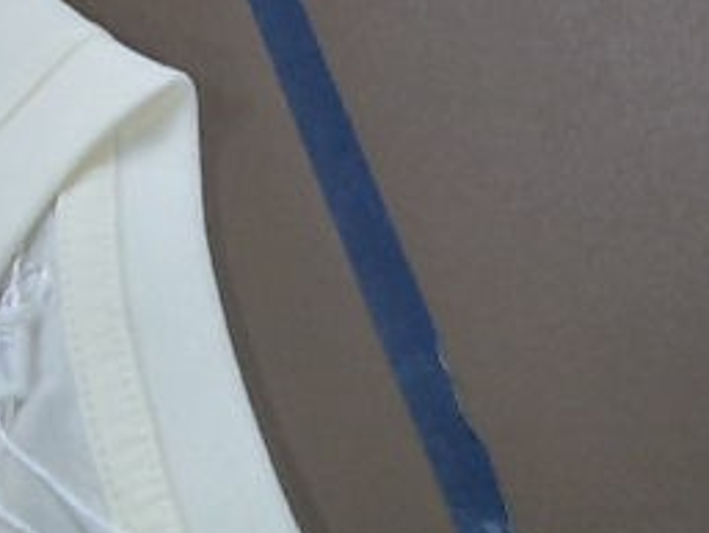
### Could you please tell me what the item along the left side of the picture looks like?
It looks like a piece of white clothing with a stitched band along its edge.

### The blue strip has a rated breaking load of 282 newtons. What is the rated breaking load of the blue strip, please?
The blue strip has a rated breaking load of 282 newtons.

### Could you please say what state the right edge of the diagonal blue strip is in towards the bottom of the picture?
Uneven and nicked

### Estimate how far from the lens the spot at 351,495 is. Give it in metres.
0.220 m.

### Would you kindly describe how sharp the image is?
The image is rather soft and slightly blurry, with little fine detail.

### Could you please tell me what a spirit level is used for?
A spirit level is used to check whether a surface is perfectly horizontal or vertical.

